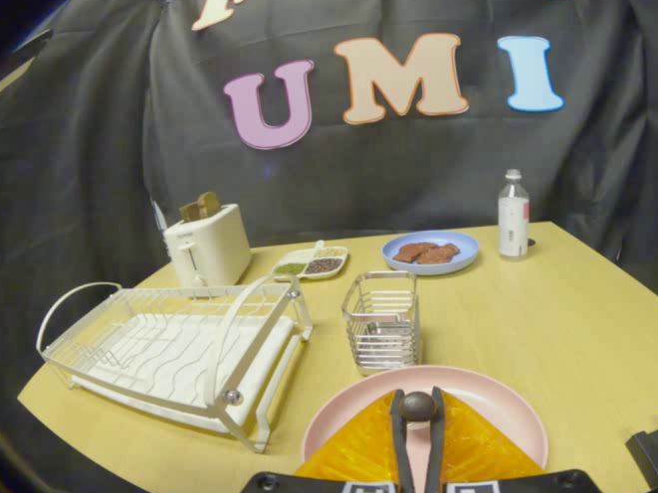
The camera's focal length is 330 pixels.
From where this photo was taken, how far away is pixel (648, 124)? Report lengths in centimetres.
58.4 centimetres
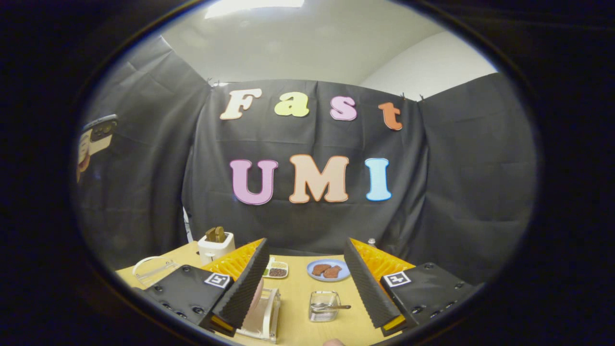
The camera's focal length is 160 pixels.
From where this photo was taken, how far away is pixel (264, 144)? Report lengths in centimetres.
94.6 centimetres
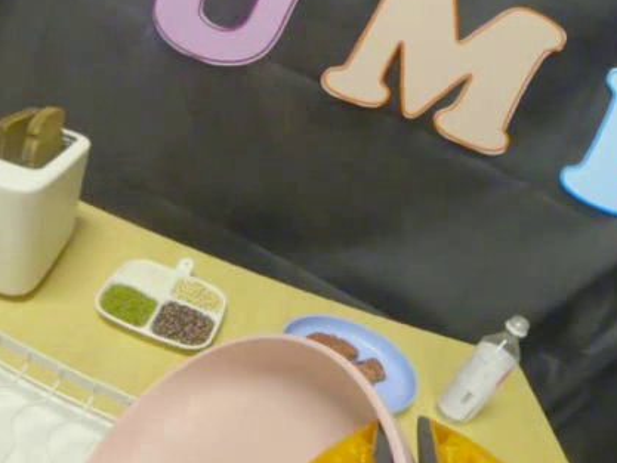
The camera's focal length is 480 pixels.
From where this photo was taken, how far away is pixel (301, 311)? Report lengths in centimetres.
75.8 centimetres
